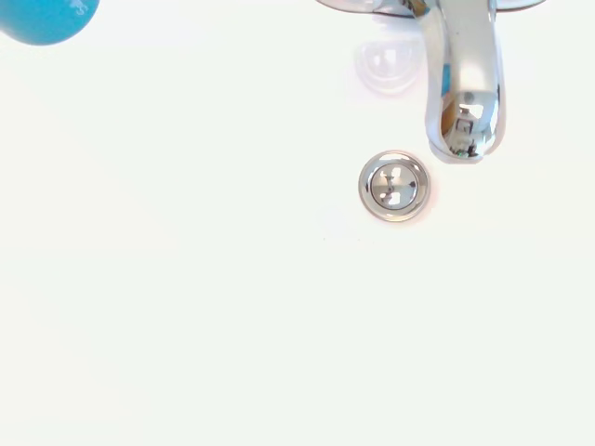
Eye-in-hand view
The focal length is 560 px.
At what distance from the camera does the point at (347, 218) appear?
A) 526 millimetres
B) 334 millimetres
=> A) 526 millimetres
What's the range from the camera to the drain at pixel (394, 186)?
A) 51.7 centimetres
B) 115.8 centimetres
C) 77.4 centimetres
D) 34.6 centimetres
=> A) 51.7 centimetres
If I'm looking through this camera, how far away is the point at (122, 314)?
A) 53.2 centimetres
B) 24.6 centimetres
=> A) 53.2 centimetres
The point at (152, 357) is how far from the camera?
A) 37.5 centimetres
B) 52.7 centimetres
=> B) 52.7 centimetres
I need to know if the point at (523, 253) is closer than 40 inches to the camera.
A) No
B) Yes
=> B) Yes
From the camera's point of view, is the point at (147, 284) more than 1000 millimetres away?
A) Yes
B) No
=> B) No
